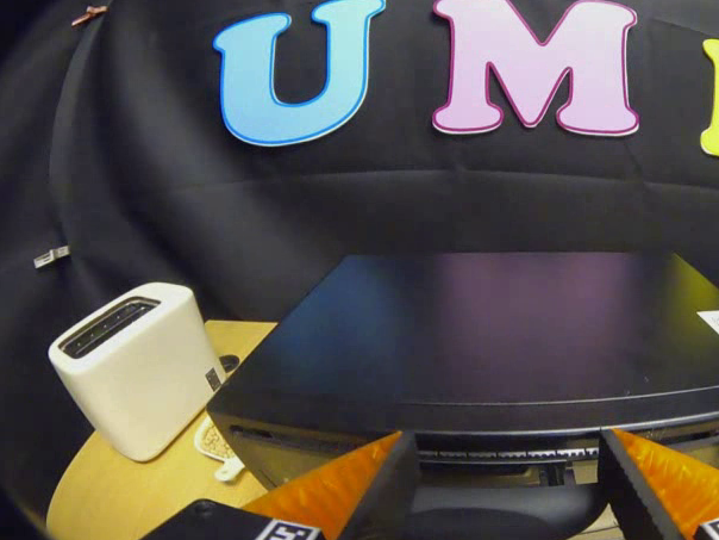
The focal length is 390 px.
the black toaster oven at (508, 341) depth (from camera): 190 millimeters.
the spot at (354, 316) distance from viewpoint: 248 millimeters.
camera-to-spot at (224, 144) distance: 668 millimeters.
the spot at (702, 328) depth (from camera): 155 millimeters.
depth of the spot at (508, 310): 222 millimeters.
